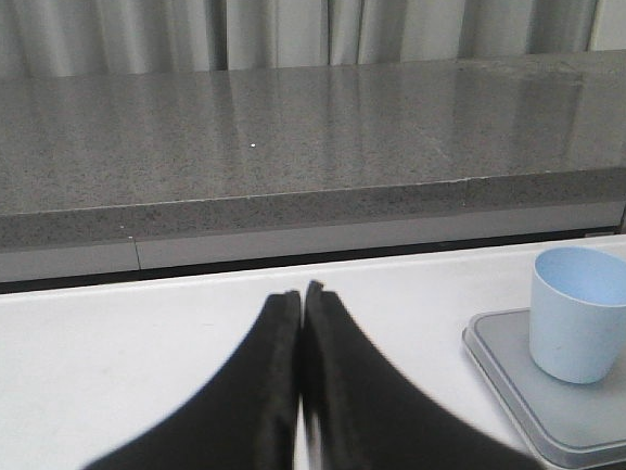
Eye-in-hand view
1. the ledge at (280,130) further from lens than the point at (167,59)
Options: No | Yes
No
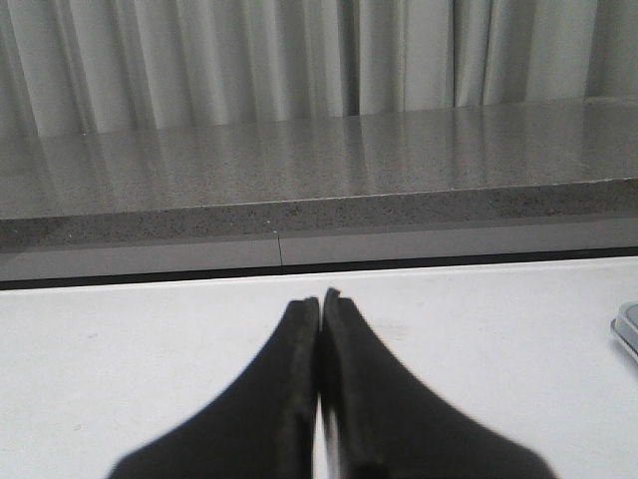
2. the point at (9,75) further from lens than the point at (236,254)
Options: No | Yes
Yes
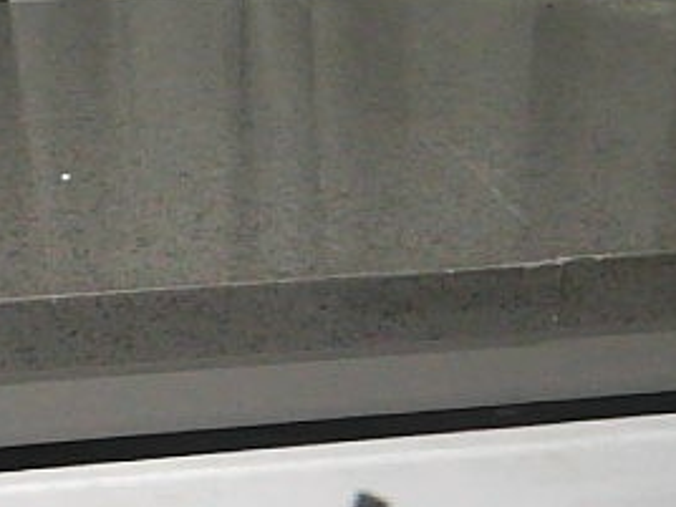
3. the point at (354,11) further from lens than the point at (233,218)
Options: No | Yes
Yes
